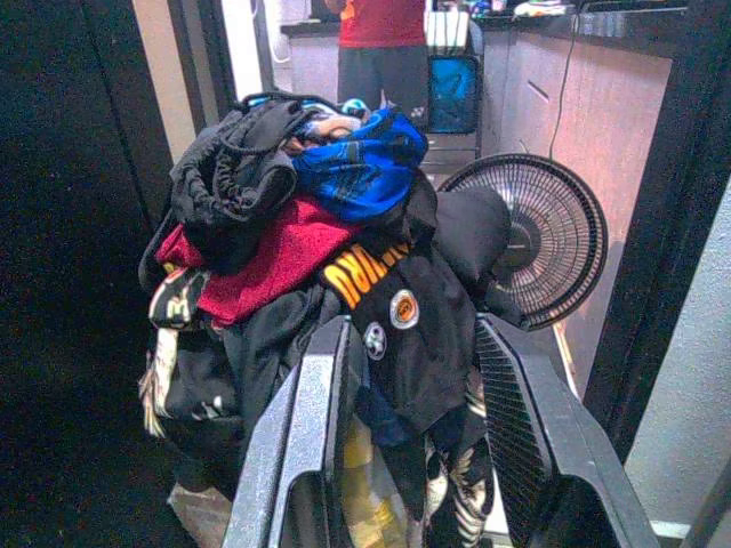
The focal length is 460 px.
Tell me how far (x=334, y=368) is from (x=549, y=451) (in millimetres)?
38

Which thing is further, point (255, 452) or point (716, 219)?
point (716, 219)

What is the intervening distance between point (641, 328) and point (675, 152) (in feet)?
0.780

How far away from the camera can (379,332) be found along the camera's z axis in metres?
0.380

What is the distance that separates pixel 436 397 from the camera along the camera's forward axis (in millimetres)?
383

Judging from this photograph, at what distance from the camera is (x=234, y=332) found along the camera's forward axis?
0.352 m

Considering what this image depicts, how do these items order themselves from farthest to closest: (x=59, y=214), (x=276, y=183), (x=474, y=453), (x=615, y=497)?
(x=59, y=214) > (x=474, y=453) > (x=276, y=183) > (x=615, y=497)

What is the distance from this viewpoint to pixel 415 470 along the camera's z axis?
423 millimetres

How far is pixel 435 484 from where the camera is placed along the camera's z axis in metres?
0.432

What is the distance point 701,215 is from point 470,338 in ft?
1.074

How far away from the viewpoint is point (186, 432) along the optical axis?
414 millimetres

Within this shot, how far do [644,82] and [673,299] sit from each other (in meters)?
0.432

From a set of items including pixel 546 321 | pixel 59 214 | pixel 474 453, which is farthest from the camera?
pixel 546 321

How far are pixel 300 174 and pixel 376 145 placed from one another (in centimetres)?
6.2

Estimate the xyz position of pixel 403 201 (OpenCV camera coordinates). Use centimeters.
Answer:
(3.3, -5.3, 37.6)

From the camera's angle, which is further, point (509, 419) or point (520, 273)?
point (520, 273)

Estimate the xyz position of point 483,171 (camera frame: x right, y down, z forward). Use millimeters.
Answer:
(222, -176, 857)

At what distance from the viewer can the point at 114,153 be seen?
60.0 cm

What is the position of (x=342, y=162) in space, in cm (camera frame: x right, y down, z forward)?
(-1.6, -7.9, 35.1)

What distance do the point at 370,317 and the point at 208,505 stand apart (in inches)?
21.00

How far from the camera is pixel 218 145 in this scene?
1.250 ft

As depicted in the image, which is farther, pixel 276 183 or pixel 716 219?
pixel 716 219

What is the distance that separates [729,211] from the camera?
1.647 feet
